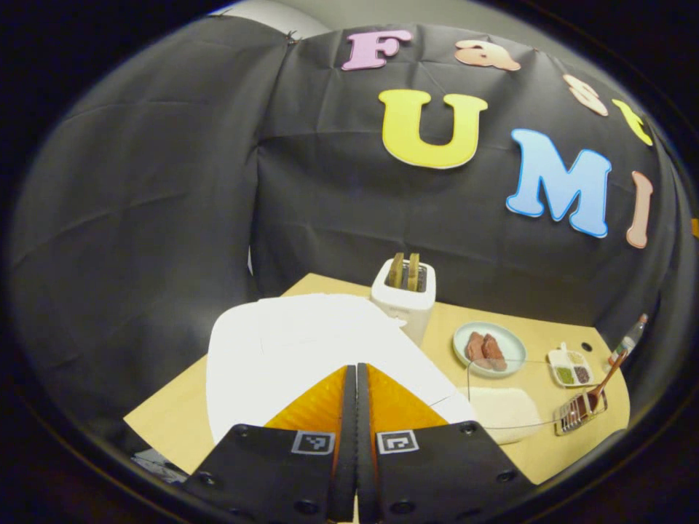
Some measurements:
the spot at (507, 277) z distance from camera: 61.6 cm
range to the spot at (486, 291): 66.9 cm
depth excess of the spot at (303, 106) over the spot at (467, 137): 14.5 cm
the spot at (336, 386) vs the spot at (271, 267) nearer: the spot at (336, 386)
